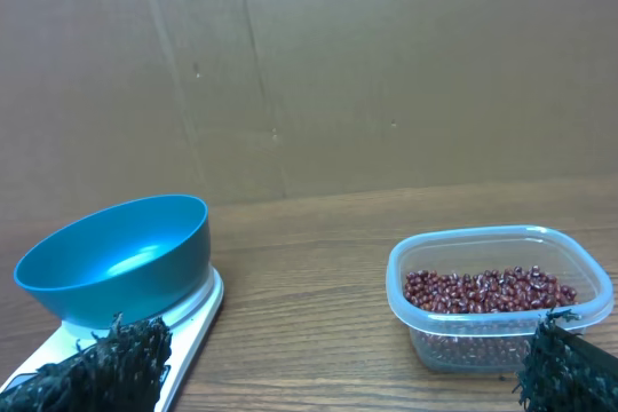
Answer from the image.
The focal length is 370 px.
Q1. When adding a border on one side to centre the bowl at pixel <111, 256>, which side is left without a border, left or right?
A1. right

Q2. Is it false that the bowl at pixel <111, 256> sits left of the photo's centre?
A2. no

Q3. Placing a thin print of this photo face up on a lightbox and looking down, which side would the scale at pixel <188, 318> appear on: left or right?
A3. left

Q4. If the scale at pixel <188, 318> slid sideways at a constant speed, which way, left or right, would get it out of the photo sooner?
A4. left

